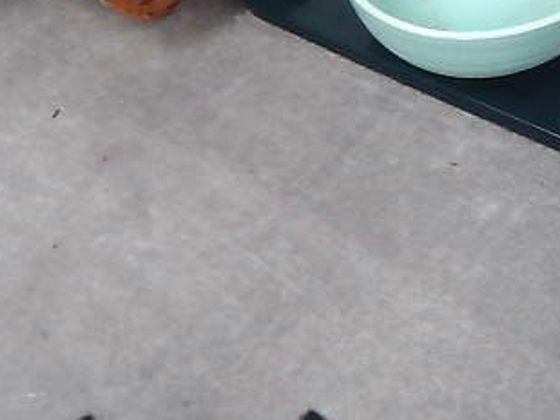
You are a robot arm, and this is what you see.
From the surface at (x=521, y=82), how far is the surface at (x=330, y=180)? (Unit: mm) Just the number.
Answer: 88
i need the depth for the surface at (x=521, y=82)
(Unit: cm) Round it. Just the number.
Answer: 36
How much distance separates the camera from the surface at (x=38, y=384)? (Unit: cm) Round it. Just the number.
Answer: 34
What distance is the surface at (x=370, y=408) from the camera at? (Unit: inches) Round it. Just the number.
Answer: 12
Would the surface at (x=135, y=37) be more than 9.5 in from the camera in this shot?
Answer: yes
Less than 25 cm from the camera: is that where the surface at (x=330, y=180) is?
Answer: no
